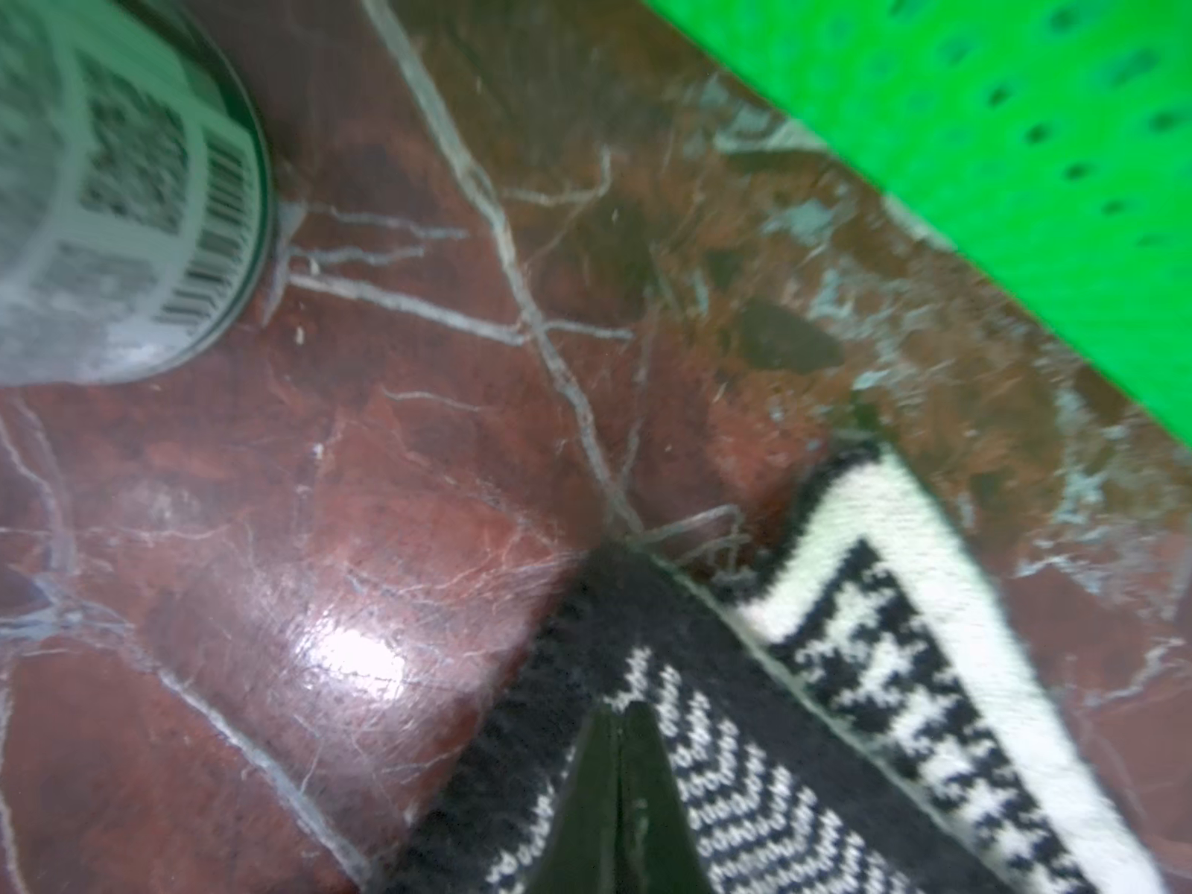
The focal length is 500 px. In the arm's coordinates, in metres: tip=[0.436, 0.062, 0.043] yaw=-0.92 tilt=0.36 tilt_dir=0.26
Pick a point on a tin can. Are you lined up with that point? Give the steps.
Tin can: pixel (90, 184)
Where the gripper would land: (605, 649)
Error right in the picture ≈ -0.069 m
Error up in the picture ≈ 0.085 m
Picture right, in the arm's axes = (cos(yaw), sin(yaw)) = (cos(-0.92), sin(-0.92)) = (0.606, -0.796)
Picture up, in the arm's axes = (-sin(yaw), cos(yaw)) = (0.796, 0.606)
Move = error right × picture right + error up × picture up = -0.069 × (0.606, -0.796) + 0.085 × (0.796, 0.606) = (0.026, 0.106) m
New position = tip + move = (0.436, 0.062) + (0.026, 0.106) = (0.462, 0.168) m
Length of the move = √(0.026² + 0.106²) = 0.109 m
Lined up (within 0.02 m)? 0.109 ≥ 0.02, so no
